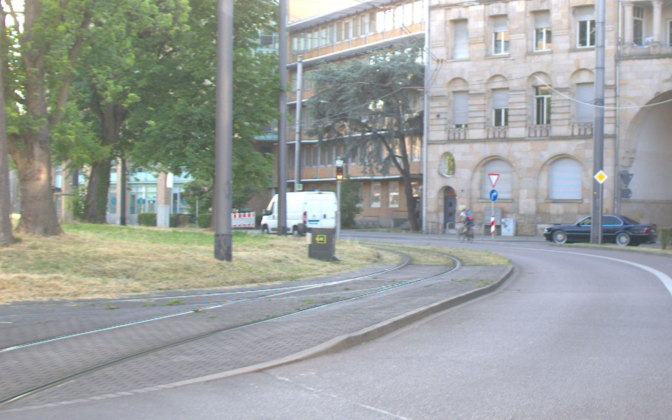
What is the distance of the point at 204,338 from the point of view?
1733 cm

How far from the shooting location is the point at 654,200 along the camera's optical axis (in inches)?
3096

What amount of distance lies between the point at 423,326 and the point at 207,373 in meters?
6.60

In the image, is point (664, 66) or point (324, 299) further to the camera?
point (664, 66)

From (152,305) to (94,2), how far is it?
14125 mm

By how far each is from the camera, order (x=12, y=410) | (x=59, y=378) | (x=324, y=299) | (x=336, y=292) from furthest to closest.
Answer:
(x=336, y=292) > (x=324, y=299) > (x=59, y=378) > (x=12, y=410)

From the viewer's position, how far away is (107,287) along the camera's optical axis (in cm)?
2470

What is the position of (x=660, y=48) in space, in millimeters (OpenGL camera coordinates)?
(17305, 8570, -77031)

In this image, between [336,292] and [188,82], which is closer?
[336,292]

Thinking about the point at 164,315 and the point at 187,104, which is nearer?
the point at 164,315

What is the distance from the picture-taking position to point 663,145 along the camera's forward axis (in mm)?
79123

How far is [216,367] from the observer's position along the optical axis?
14.2 meters

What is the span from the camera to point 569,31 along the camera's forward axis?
7982 centimetres

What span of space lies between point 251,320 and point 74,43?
1655 centimetres

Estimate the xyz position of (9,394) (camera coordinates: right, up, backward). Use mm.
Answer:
(-2731, -1540, -12071)

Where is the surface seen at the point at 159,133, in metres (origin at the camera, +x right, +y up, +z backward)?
(-6.87, 2.97, -56.13)

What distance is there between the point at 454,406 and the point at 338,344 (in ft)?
13.6

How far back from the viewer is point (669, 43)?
76244mm

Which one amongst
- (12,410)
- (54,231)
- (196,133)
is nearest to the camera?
(12,410)

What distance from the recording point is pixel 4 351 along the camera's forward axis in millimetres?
15396

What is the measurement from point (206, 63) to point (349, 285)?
96.4 feet

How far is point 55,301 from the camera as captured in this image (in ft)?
76.0

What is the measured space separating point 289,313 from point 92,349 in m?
5.94
